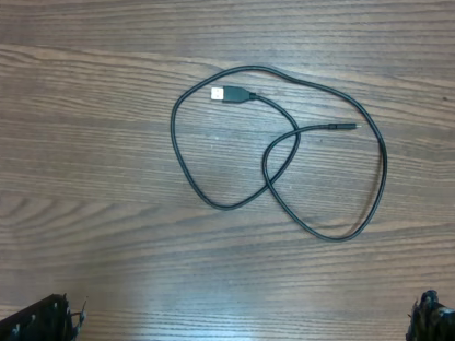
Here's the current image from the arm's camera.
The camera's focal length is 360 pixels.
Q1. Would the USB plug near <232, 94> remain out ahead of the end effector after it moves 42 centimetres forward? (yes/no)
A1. No

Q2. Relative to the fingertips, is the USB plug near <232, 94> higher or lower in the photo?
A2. Higher

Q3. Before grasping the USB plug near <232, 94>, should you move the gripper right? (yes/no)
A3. No

